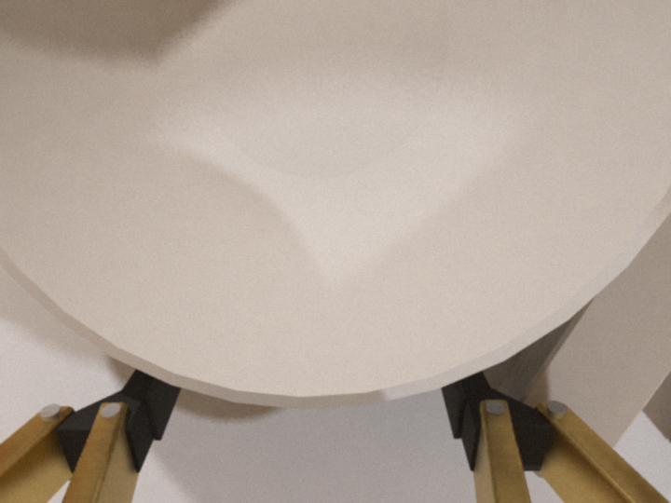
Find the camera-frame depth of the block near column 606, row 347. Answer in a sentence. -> From the viewpoint of this photo, the block near column 606, row 347 is 5.4 inches away.
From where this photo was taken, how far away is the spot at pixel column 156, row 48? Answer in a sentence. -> Relative to the camera, the spot at pixel column 156, row 48 sits at a depth of 6.1 inches.
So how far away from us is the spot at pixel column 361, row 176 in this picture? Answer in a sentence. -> The spot at pixel column 361, row 176 sits 6.1 inches from the camera.
